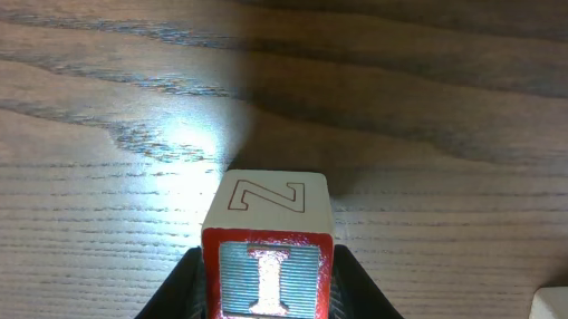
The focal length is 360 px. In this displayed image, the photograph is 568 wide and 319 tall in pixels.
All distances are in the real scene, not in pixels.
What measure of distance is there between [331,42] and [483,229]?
74 millimetres

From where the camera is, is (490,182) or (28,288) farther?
(28,288)

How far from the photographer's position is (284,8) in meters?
0.087

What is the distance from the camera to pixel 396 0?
0.086 m

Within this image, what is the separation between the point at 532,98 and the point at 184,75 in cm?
9.1

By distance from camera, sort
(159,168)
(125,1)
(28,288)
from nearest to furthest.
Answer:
1. (125,1)
2. (159,168)
3. (28,288)

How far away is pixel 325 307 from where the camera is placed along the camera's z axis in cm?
7.5

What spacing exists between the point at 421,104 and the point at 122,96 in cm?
8.1

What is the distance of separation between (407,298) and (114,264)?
0.335ft

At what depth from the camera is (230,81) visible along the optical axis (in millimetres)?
95

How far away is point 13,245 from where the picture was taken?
12.1 cm

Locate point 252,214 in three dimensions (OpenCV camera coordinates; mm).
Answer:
(-8, 13, 86)

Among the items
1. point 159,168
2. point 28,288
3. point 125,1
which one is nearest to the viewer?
point 125,1

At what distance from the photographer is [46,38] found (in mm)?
90

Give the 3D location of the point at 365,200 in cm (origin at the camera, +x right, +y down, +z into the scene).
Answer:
(2.4, 1.2, 11.1)

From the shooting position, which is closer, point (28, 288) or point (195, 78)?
point (195, 78)

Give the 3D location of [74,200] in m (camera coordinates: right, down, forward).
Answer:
(-0.068, 0.013, 0.113)

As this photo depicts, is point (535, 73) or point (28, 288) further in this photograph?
point (28, 288)

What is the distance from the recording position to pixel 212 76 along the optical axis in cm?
9.5

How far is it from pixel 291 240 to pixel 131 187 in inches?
2.29

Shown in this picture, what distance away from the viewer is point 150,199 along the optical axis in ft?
0.368

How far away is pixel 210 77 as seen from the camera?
0.095 metres
